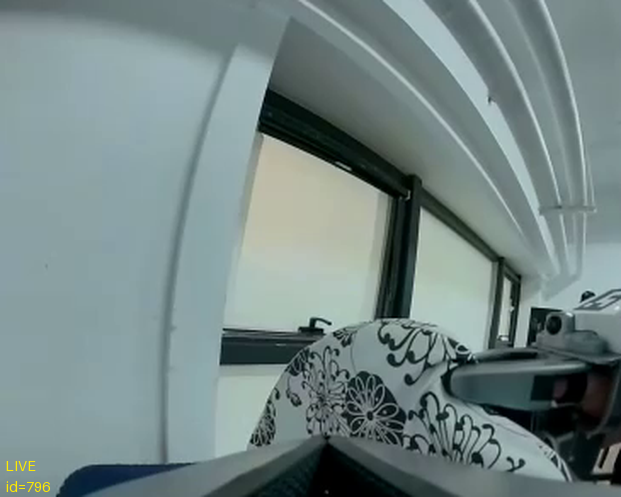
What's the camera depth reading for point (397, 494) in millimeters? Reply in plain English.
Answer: Point (397, 494) appears at a camera distance of 48 mm.
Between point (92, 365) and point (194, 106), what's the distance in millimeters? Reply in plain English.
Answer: Point (194, 106) lies at a distance from point (92, 365) of about 502 mm.
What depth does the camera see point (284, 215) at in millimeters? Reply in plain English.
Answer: Relative to the camera, point (284, 215) sits at a depth of 967 mm.
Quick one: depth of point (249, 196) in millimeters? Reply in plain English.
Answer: From where the picture was taken, point (249, 196) is about 895 mm away.
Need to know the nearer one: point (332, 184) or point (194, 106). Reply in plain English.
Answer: Out of point (332, 184) and point (194, 106), closest to the camera is point (194, 106).
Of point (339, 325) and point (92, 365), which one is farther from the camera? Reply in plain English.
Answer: Of the pair point (92, 365) and point (339, 325), the one farther out is point (339, 325).
